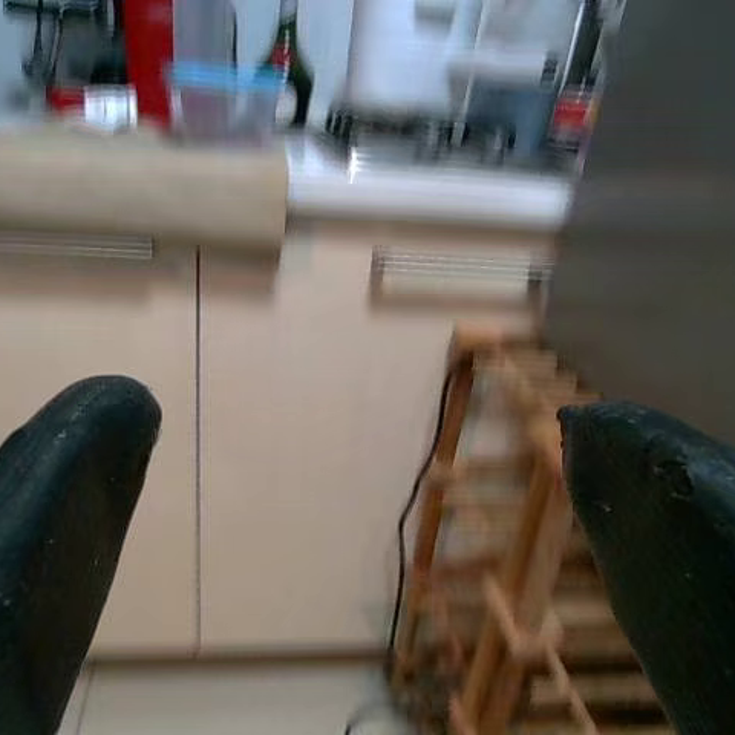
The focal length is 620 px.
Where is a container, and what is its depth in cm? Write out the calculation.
Position in the image: (242, 100)
Endpoints: (172, 100), (274, 110)
Span in pixels = √((274 − 172)² + (110 − 100)²) = 102 px
True span ≈ 11.6 cm
Distance from the camera = focal length × true span ÷ span in pixels = 620 × 11.6 ÷ 102 = 70.5 cm
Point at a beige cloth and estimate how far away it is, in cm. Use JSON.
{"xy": [49, 179], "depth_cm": 59.2}
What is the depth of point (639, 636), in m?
0.081
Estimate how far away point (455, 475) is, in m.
0.764
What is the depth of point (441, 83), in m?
0.899
